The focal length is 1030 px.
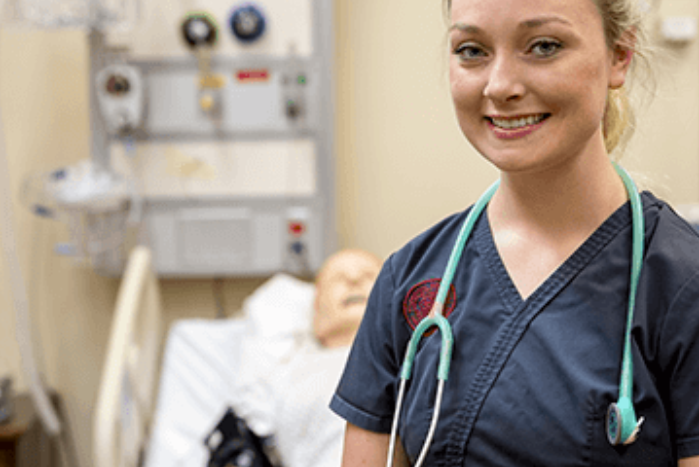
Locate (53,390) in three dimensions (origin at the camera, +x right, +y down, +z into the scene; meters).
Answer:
(-0.82, 0.44, 2.86)

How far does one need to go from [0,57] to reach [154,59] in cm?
47

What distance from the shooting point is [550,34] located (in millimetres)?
823

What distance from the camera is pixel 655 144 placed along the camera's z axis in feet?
8.86

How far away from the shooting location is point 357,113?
9.13ft

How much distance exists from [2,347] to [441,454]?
2.23m

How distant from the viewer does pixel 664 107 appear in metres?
2.69

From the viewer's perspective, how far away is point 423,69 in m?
2.76

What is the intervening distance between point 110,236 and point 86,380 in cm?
46

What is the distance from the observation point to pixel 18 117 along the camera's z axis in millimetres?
2807

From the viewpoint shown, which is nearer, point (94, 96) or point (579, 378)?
point (579, 378)

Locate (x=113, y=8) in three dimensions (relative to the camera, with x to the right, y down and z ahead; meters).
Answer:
(-0.58, -0.55, 2.53)

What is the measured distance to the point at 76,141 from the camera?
9.19ft

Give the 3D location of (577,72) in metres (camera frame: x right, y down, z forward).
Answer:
(0.18, -0.13, 0.83)

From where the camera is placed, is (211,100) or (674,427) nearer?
(674,427)

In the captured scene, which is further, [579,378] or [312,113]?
[312,113]

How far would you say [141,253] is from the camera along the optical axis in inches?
101

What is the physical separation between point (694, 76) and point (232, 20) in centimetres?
121

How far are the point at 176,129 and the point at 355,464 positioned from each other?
184cm

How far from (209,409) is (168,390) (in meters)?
0.11

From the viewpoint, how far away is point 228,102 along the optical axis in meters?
2.66
